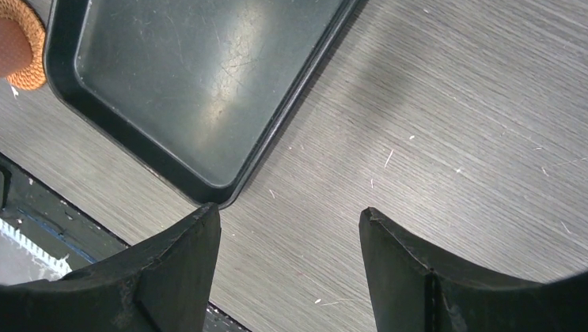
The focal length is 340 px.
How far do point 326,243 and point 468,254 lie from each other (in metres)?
0.123

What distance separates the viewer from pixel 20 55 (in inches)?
13.90

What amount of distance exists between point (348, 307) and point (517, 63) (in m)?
0.258

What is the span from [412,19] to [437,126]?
80 millimetres

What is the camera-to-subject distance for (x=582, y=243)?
0.824 feet

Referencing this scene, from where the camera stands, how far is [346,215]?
0.309 metres

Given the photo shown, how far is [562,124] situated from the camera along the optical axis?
0.232m

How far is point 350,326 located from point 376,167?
0.175 m

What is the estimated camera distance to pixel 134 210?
0.399m

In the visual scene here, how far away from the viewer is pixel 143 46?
32.4 cm

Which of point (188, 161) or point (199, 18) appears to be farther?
point (188, 161)

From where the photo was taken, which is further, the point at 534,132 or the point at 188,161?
the point at 188,161

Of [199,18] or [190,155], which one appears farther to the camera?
[190,155]

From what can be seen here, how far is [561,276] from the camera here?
26.2 centimetres

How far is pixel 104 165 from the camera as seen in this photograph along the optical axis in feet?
1.286

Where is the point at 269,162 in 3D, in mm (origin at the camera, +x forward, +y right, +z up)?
(319, -23, 3)

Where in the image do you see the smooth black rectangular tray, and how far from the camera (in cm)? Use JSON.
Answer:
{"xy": [202, 65], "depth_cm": 30.9}

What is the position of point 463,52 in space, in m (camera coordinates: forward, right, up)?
(0.239, 0.119, 0.079)
